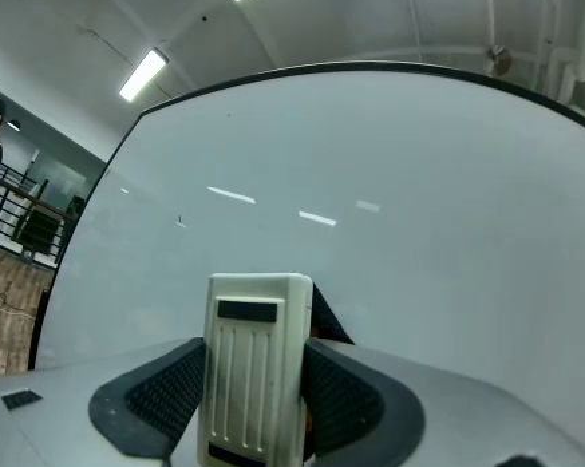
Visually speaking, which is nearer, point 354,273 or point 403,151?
point 354,273

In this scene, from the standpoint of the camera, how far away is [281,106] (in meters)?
0.243

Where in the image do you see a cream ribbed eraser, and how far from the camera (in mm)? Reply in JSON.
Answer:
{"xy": [255, 375], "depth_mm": 80}

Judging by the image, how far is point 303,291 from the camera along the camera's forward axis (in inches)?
3.76

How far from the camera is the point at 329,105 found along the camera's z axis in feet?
0.722

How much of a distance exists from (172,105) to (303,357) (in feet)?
1.757

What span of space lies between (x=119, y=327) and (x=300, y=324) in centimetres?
24.4

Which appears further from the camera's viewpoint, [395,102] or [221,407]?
[395,102]

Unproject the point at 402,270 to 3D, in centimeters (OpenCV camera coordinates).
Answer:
(7.8, 2.6, 13.9)

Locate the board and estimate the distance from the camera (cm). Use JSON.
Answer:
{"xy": [421, 214], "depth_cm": 15.0}

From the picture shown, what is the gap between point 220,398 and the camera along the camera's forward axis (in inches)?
3.12

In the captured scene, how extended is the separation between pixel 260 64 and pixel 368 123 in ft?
9.314

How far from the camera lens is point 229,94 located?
0.978 feet

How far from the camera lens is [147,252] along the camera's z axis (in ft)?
0.696

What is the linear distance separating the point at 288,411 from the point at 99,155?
5057mm

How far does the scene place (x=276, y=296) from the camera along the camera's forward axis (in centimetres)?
9.1

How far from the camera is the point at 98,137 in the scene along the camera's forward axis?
263.0 centimetres

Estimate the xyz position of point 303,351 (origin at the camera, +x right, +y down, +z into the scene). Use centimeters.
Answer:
(0.7, 5.5, 8.8)

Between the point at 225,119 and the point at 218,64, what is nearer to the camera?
the point at 225,119
